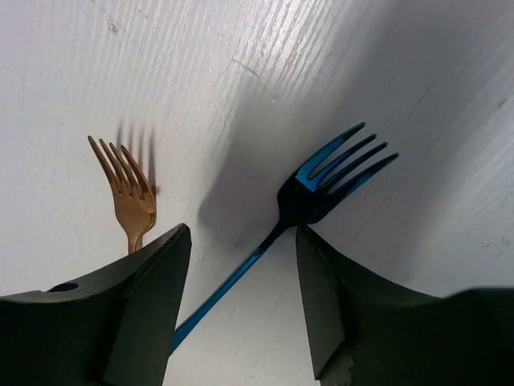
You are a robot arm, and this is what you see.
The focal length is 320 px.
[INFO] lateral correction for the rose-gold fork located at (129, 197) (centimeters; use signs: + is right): -6.0
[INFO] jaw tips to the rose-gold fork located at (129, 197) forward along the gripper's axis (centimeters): 2.1
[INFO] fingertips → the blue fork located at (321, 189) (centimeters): 4.2
